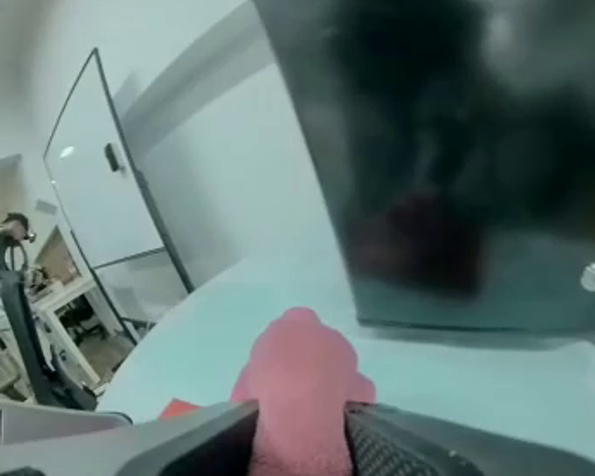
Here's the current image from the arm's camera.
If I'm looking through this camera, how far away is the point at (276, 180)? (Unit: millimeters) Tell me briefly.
From the viewpoint of this photo, the point at (276, 180) is 959 millimeters away.
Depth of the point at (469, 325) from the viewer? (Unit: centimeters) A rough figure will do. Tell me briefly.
The point at (469, 325) lies at roughly 18 centimeters from the camera.
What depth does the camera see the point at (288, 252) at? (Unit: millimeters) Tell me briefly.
From the viewpoint of this photo, the point at (288, 252) is 657 millimeters away.
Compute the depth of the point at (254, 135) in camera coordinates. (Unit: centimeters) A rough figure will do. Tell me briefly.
The range from the camera to the point at (254, 135) is 93 centimeters.
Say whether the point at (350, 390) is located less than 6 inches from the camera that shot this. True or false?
true
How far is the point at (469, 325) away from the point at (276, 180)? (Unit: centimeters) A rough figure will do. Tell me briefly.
distance from the point at (469, 325) to the point at (276, 180) is roughly 86 centimeters
